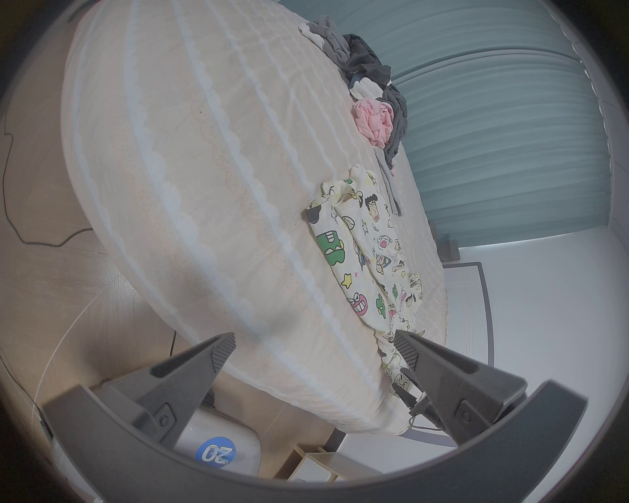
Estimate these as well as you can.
- which is deeper the spot at <282, 227> or the spot at <400, 182>
Format: JSON
- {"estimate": "spot at <400, 182>"}
- From this vantage point, how far off is the spot at <447, 263> in cm? Format: JSON
- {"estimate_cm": 145.0}
- Which is nearer to us in this shot, the spot at <245, 346> or the spot at <409, 261>? Format: JSON
- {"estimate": "spot at <245, 346>"}
- What's the depth to the spot at <388, 333> in cm? Format: JSON
- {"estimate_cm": 28.4}
- Checking: how far is the spot at <336, 392> from my camera right now in cm? Format: JSON
- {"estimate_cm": 22.9}
- What's the spatial distance between the spot at <400, 182> and the spot at <388, 333> in cm? Format: JSON
- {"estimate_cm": 66.2}
- What is the direct line distance between the spot at <282, 227> and the spot at <245, 346> in cm? Format: JSON
- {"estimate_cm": 13.0}
